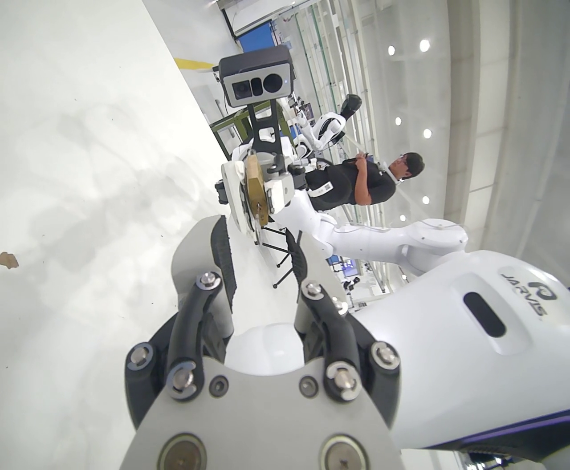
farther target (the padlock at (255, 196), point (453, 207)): point (453, 207)
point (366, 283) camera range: 17 ft
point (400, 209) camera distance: 17 ft
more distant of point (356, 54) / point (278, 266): point (356, 54)
